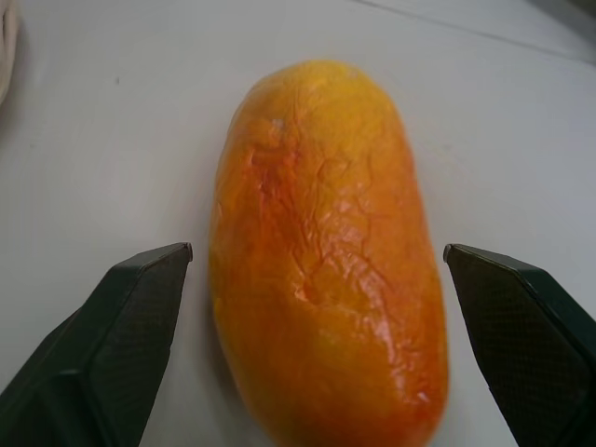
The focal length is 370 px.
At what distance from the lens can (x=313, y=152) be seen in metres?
0.077

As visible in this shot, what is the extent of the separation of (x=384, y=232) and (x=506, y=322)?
31mm

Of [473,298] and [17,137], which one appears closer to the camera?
[473,298]

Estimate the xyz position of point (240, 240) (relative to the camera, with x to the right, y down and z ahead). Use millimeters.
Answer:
(-11, 4, 77)

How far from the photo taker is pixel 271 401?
0.069 metres

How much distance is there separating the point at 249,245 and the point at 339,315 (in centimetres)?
2.3

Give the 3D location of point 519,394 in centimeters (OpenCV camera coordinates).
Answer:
(4.3, 3.3, 6.9)

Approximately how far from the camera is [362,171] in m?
0.076

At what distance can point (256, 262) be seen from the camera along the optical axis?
0.238ft

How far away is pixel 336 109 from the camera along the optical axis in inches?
3.28

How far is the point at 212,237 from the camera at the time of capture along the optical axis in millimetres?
87

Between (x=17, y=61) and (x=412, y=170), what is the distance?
0.150 m

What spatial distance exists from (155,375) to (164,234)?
54mm

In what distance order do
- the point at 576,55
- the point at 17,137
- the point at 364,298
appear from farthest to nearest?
the point at 576,55, the point at 17,137, the point at 364,298

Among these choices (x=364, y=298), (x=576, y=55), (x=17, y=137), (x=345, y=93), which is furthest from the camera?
(x=576, y=55)

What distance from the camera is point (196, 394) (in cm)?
9.0

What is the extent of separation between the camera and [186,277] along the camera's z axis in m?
0.109

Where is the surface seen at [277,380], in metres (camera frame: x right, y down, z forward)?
(-0.003, 0.029, 0.067)

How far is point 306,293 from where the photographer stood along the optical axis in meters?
0.066

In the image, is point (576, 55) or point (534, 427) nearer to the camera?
point (534, 427)

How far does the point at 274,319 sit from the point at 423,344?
2.8 cm

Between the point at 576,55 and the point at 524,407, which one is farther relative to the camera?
the point at 576,55

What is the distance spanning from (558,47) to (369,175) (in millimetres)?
207
